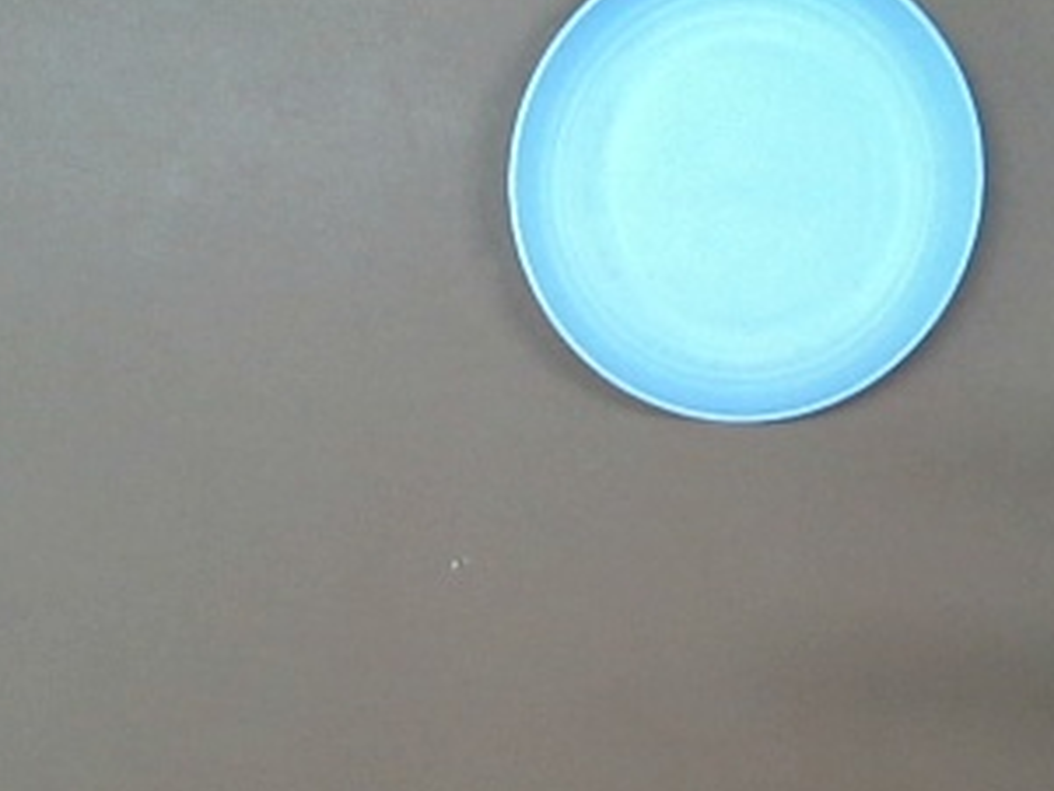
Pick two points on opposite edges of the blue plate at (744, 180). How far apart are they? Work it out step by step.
Real size ≈ 19.9 cm
Edges: (509, 180), (982, 180)
Size in the image = 982 − 509 = 473 px
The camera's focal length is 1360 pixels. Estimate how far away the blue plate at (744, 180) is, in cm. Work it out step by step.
Distance from the camera = focal length × real size ÷ size in the image = 1360 × 19.9 ÷ 473 = 57.2 cm
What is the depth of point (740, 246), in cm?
59.1
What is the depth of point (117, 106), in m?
0.595
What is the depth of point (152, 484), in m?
0.630
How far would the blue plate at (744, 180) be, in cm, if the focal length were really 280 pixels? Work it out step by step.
Distance from the camera = focal length × real size ÷ size in the image = 280 × 19.9 ÷ 473 = 11.8 cm
